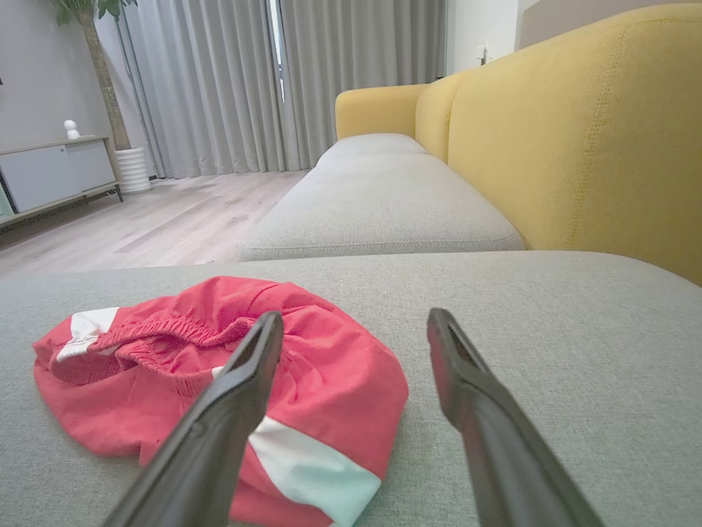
* **estimated depth of the bunched elastic waistband (m):** 0.242
* **straight-line distance point (56, 41) to the yellow backrest at (613, 124) (m):** 3.718
